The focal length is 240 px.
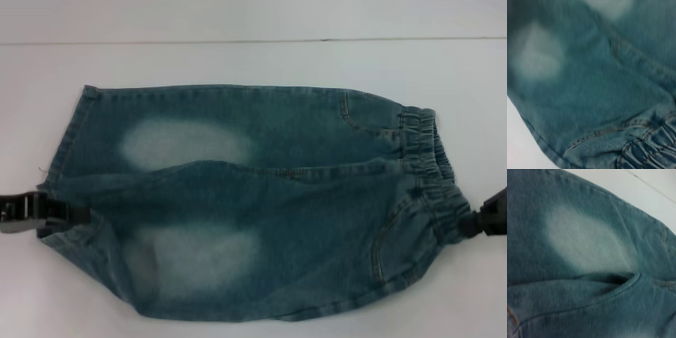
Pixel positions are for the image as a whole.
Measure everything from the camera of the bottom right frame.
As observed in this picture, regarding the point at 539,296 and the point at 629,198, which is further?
the point at 629,198

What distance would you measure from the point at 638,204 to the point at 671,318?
23.9 centimetres

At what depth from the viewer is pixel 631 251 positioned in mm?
373

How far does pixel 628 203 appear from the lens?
42.0 cm

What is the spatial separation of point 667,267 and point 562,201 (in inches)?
9.72

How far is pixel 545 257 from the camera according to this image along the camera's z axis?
246 mm

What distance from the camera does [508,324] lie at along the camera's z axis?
0.181m

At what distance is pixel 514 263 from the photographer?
0.218m

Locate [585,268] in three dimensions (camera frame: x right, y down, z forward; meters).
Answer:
(-0.007, 0.018, 0.284)

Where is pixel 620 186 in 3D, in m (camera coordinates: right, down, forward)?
(0.057, -0.130, 0.457)

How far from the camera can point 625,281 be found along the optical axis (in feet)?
0.964

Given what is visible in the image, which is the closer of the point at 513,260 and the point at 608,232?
the point at 513,260

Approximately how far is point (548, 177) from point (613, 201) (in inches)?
4.99

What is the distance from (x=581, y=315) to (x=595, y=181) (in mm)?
241

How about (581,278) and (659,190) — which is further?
(659,190)

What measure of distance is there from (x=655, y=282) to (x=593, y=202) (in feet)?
0.498

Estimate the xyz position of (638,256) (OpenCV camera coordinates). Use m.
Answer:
(0.076, 0.004, 0.381)

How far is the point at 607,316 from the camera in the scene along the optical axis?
256 millimetres

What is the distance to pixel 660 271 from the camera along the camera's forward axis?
0.418m

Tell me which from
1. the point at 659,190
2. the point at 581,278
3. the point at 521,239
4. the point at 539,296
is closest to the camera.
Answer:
the point at 539,296

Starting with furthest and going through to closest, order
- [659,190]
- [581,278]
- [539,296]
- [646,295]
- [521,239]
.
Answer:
[659,190] → [646,295] → [581,278] → [521,239] → [539,296]

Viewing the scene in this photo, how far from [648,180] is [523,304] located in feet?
1.640

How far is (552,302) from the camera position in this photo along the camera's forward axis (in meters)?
0.209
